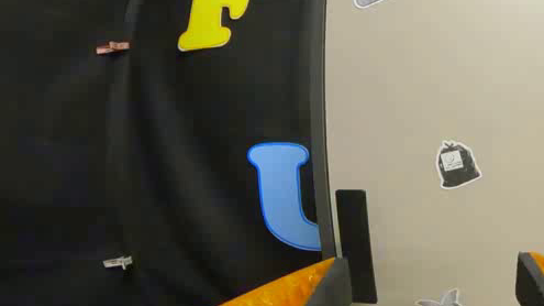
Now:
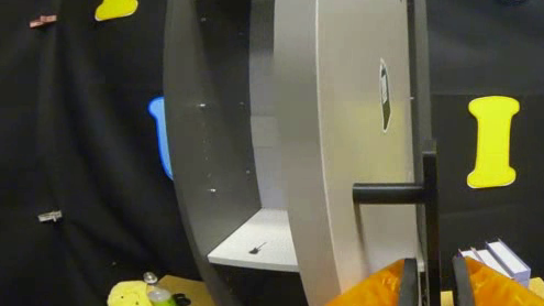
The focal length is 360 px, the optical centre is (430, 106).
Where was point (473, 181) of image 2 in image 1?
out of view
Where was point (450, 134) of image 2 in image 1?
out of view
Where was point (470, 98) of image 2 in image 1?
out of view
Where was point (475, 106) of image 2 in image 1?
out of view
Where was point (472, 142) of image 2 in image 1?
out of view
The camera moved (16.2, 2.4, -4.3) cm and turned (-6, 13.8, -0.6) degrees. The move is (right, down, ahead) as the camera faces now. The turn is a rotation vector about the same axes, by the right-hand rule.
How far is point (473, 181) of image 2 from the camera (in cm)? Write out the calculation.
Match in image 1: out of view, so can't triangulate
Estimated depth ≈ 107.9 cm
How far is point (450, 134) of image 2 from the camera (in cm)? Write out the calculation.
Match in image 1: out of view, so can't triangulate
Estimated depth ≈ 105.4 cm
